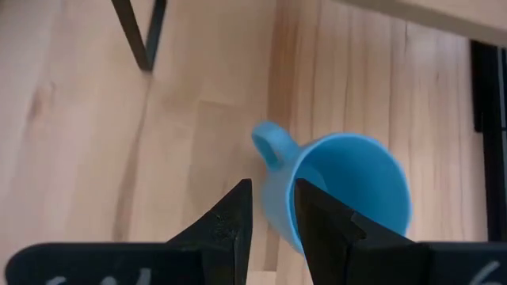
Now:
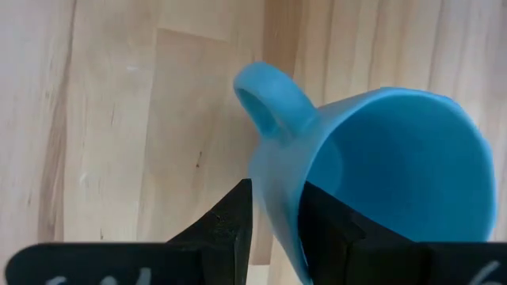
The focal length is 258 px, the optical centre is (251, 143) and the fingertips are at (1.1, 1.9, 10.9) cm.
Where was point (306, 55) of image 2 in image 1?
[297, 114]
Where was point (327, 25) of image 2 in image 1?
[311, 93]
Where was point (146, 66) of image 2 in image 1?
[191, 124]
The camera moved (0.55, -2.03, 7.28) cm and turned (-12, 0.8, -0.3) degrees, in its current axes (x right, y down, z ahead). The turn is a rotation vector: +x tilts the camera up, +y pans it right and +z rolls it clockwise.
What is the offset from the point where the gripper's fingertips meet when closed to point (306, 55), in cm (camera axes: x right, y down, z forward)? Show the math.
Match in image 1: (297, 114)
Lens distortion: small
With the camera's turn undone = (297, 114) rotated by (12, -0.8, 0.3) degrees = (296, 58)
Parallax in x = 296 − 306 = -10 px
Pixels from centre = 296 − 251 = 45 px
Depth = (focal length × move right − pixels from centre × move ahead) ÷ parallax = (258 × 0.55 − 45 × 7.28) ÷ (-10) = (141.9 − 327.6) ÷ (-10) = -185.7 ÷ (-10) = 18.6 cm
Right of the camera = (x − centre x) × depth ÷ focal length = (306 − 251) × 18.6 ÷ 258 = 4.0 cm
Down from the camera = (y − centre y) × depth ÷ focal length = (55 − 143) × 18.6 ÷ 258 = -6.3 cm
From the fingertips = (right, down, depth) − fingertips = (4.0, -6.3, 18.6) − (1.1, 1.9, 10.9) = (2.9, -8.2, 7.7) cm
If I closed now, would that point be between the fingertips? no
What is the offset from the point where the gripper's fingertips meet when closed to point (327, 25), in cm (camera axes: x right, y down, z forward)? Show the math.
Match in image 1: (311, 93)
Lens distortion: small
With the camera's turn undone = (311, 93) rotated by (12, -0.8, 0.3) degrees = (311, 34)
Parallax in x = 311 − 327 = -16 px
Pixels from centre = 311 − 251 = 60 px
Depth = (focal length × move right − pixels from centre × move ahead) ÷ parallax = (258 × 0.55 − 60 × 7.28) ÷ (-16) = (141.9 − 436.8) ÷ (-16) = -294.9 ÷ (-16) = 18.4 cm
Right of the camera = (x − centre x) × depth ÷ focal length = (327 − 251) × 18.4 ÷ 258 = 5.4 cm
Down from the camera = (y − centre y) × depth ÷ focal length = (25 − 143) × 18.4 ÷ 258 = -8.4 cm
From the fingertips = (right, down, depth) − fingertips = (5.4, -8.4, 18.4) − (1.1, 1.9, 10.9) = (4.3, -10.3, 7.5) cm
If I closed now, would that point be between the fingertips? no
